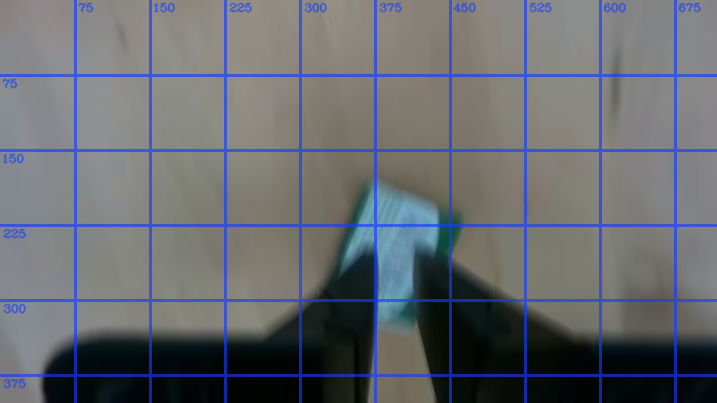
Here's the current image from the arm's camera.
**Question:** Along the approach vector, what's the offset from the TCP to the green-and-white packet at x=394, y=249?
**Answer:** About 0.6 in.

